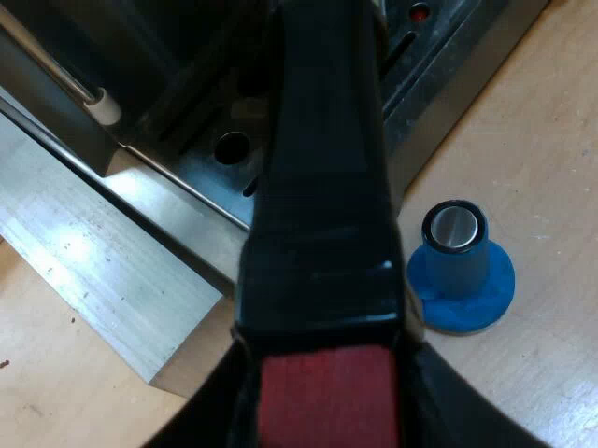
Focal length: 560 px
Of the handle at pixel <322, 159> and point <394, 33>, the lower depth value goes to the handle at pixel <322, 159>.
The distance from the tray at pixel <224, 177> to the tamper at pixel <460, 271> is 12.0 cm.
Of the two, the tamper at pixel <460, 271> and point <206, 107>, the farther is point <206, 107>.
